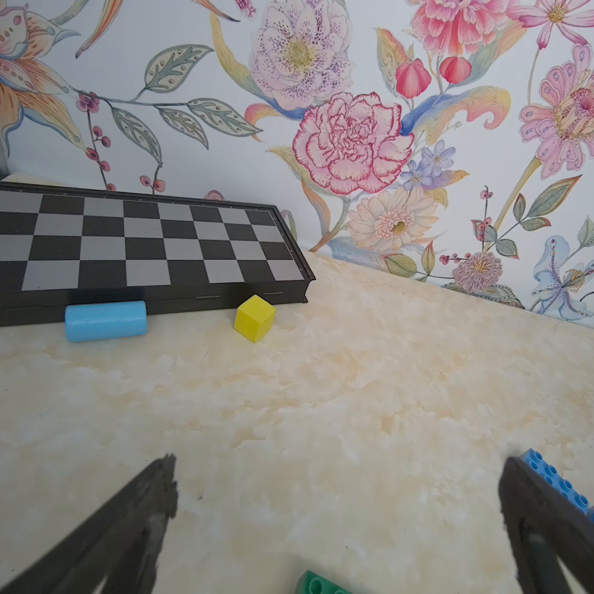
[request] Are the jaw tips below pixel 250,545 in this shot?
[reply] No.
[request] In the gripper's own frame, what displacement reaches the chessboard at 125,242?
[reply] 0.215 m left, 0.023 m down, 0.258 m forward.
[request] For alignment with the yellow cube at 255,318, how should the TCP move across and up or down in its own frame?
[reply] 0.083 m left, 0.086 m down.
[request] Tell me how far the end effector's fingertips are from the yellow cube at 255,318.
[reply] Approx. 0.254 m.
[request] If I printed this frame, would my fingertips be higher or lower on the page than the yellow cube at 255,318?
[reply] Lower.
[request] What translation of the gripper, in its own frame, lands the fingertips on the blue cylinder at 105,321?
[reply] 0.196 m left, 0.060 m down, 0.177 m forward.
